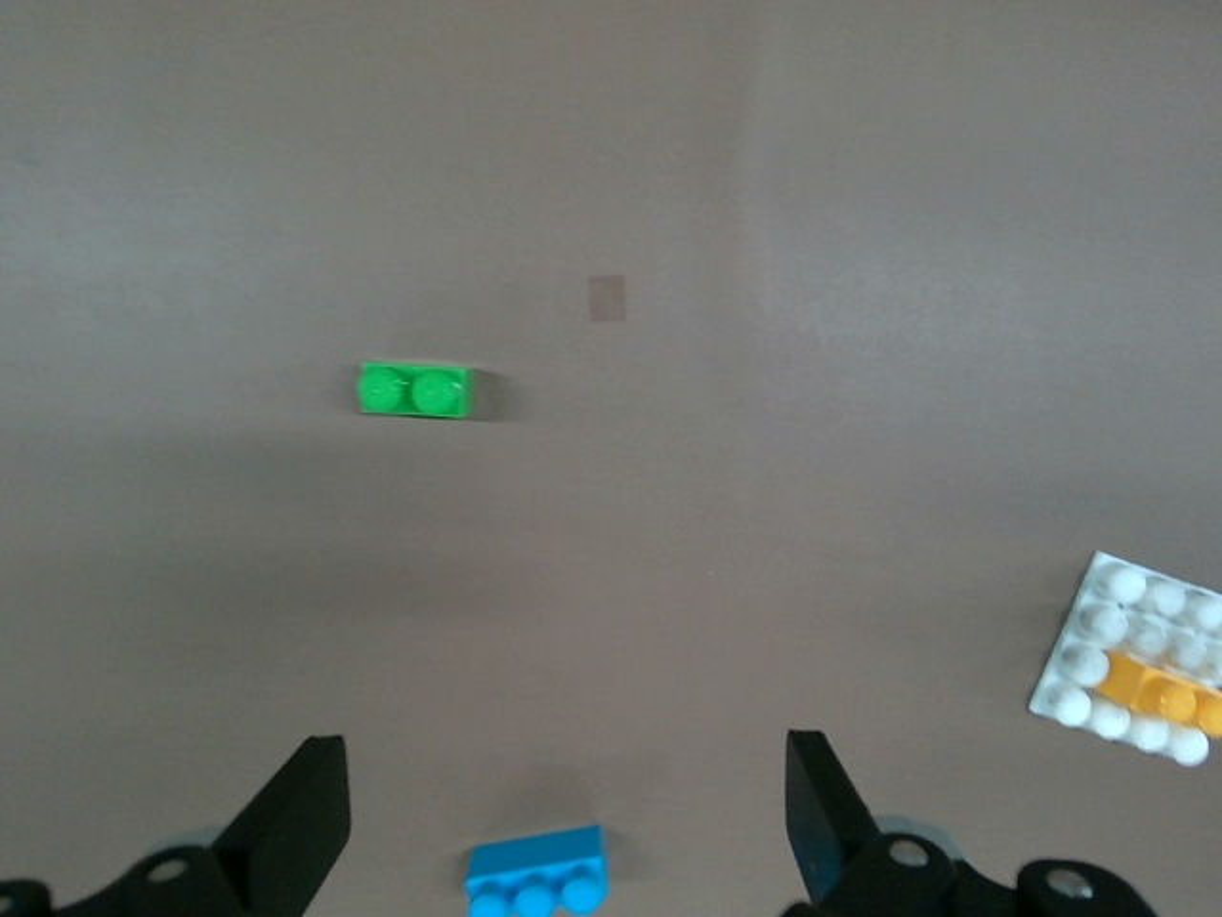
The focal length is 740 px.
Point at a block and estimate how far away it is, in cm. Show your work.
Location: (527, 877)
Opposite edges: (466, 887), (606, 867)
Span in the image = √((606 - 466)² + (887 - 867)²) = 141 px
Physical span ≈ 9.7 cm
Depth = focal length × physical span / span in the image = 740 × 9.7 / 141 = 50.9 cm
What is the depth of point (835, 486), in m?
0.515
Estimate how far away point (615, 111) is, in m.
0.475
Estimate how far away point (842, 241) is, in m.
0.492
